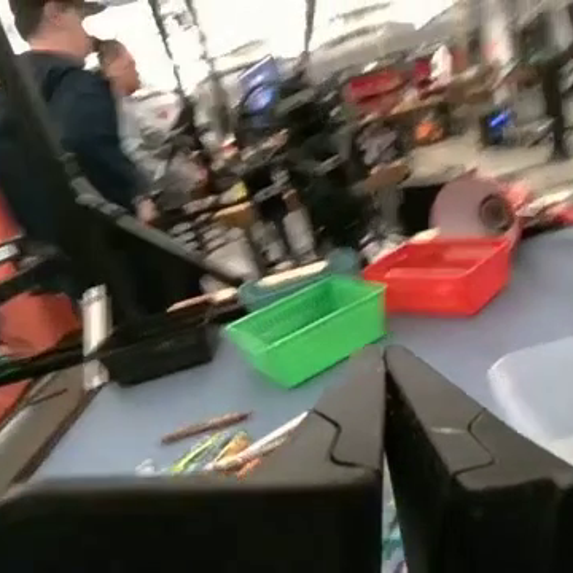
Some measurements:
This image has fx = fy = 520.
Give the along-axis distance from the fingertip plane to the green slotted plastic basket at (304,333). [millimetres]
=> 378 mm or so.
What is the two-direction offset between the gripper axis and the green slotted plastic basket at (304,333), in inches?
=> To center the green slotted plastic basket at (304,333) on the tool axis, the gripper moves 1.8 in to the left and 7.0 in down.
